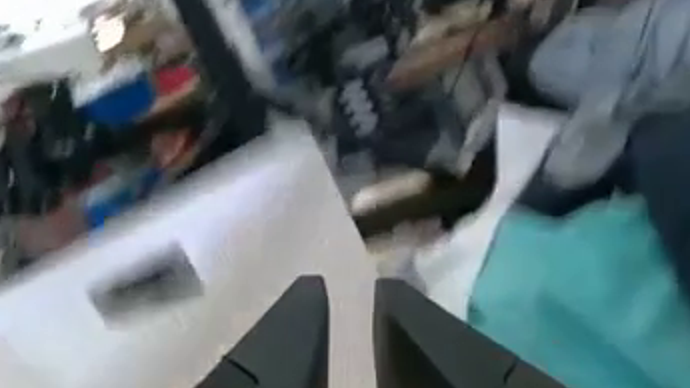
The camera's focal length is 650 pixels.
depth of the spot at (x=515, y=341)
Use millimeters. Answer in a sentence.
The spot at (x=515, y=341) has a depth from the camera of 424 mm.
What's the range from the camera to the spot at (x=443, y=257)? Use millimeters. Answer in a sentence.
In camera coordinates, the spot at (x=443, y=257) has a depth of 530 mm.
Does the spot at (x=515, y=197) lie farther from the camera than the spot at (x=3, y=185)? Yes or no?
No.
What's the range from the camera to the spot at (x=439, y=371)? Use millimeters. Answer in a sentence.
Seen from the camera, the spot at (x=439, y=371) lies at a depth of 75 mm.
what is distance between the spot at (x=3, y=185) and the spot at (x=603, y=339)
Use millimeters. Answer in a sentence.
The segment joining the spot at (x=3, y=185) and the spot at (x=603, y=339) has a length of 3814 mm.
